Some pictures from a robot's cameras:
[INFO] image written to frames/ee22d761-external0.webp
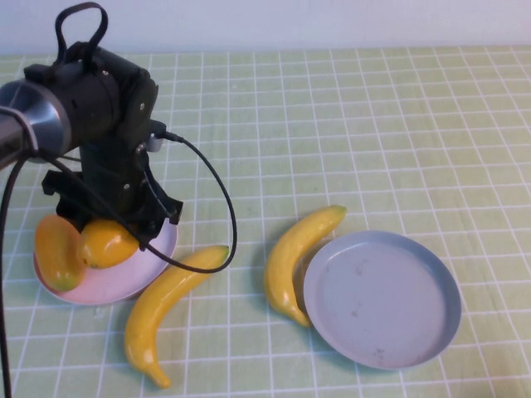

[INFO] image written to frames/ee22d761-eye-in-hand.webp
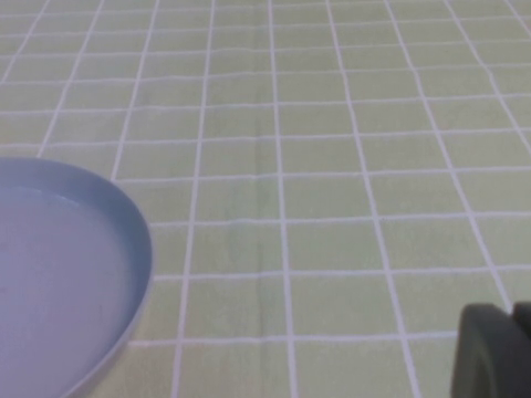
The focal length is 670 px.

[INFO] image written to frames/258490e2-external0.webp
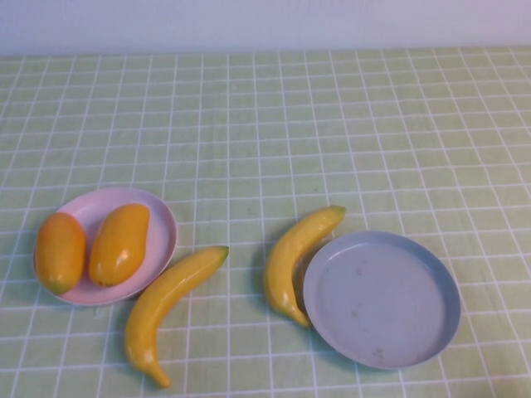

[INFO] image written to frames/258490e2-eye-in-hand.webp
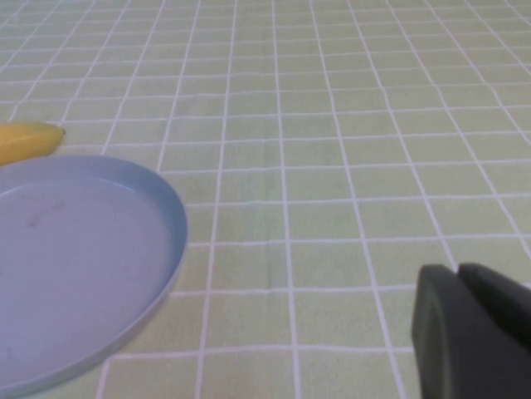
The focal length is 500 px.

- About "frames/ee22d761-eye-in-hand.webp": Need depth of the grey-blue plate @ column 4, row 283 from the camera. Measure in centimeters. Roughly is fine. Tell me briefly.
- Estimated at 32 centimeters.
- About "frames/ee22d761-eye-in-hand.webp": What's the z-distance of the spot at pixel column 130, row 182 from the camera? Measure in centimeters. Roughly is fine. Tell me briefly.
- 38 centimeters or so.
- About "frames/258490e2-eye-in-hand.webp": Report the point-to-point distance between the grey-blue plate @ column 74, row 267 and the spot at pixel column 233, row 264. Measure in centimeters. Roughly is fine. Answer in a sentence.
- I'd say 10 centimeters.
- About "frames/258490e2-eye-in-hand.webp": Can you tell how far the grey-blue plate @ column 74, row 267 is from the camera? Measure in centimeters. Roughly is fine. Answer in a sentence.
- It's about 31 centimeters away.
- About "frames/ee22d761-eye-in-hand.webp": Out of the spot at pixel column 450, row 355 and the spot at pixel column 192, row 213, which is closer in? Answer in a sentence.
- The spot at pixel column 450, row 355 sits closer.
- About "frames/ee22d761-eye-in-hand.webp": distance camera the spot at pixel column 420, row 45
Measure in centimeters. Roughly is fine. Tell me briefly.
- 51 centimeters.
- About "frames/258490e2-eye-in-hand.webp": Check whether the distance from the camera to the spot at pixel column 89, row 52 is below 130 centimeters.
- Yes.
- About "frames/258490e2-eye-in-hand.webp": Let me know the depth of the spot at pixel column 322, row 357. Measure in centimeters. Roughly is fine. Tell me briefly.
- About 26 centimeters.
